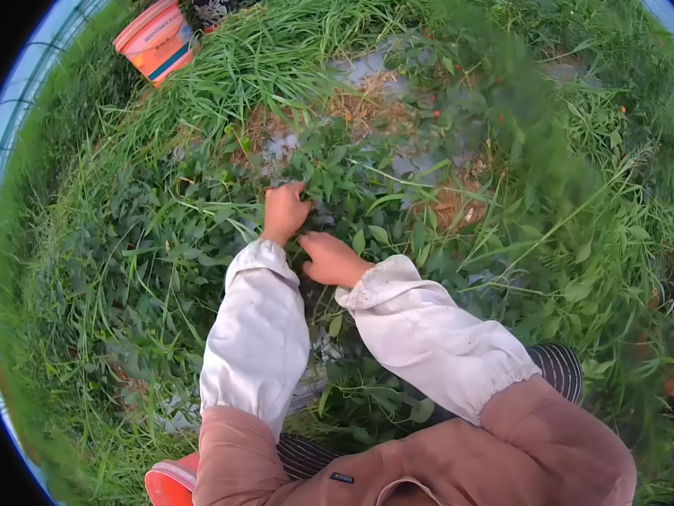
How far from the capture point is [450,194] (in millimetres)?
585

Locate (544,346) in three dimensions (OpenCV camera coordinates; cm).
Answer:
(28.2, 12.9, 25.3)

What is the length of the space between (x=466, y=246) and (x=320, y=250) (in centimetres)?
28.2

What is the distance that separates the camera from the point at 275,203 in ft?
1.430

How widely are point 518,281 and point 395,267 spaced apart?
388mm

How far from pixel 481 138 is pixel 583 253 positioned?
38.1 cm

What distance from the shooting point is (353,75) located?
2.266 feet

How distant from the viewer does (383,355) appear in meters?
0.340

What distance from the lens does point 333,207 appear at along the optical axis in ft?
1.768

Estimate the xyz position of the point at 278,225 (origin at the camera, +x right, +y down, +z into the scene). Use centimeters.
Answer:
(-10.0, -4.7, 43.1)

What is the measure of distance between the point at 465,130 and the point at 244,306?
2.165 ft

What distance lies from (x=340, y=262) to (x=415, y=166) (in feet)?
1.122

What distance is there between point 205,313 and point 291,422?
1.131 ft

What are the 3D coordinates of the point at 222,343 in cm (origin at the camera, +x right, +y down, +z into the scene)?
(-14.5, 11.1, 28.6)

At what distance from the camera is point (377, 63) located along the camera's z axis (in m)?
0.655

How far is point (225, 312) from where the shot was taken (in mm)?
317

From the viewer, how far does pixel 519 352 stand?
22.7cm

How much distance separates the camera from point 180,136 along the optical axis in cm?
64.1
